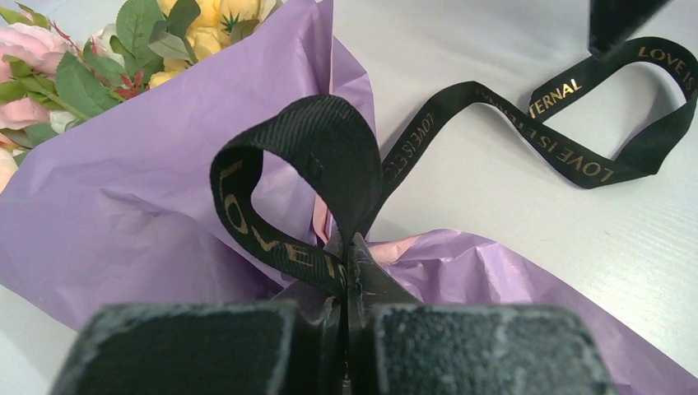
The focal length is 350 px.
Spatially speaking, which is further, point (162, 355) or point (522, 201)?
point (522, 201)

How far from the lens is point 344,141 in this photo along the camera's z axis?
0.08 metres

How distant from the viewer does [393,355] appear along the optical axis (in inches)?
1.23

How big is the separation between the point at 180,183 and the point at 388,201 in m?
0.14

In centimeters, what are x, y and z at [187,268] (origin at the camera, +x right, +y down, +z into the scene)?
(-7.4, 3.2, 16.0)

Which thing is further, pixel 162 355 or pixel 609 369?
pixel 609 369

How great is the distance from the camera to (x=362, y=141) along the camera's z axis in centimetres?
9.0

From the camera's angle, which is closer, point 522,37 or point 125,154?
point 125,154

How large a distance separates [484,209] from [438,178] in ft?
0.13

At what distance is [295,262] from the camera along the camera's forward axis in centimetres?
9.2

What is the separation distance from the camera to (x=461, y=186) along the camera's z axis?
10.00 inches

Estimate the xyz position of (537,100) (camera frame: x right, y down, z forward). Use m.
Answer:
(0.142, -0.075, 0.268)

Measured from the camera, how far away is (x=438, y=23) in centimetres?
32.7

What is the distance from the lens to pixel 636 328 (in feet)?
0.66

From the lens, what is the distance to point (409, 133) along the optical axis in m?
0.25

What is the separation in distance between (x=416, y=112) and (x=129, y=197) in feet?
0.70

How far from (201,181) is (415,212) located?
0.15m
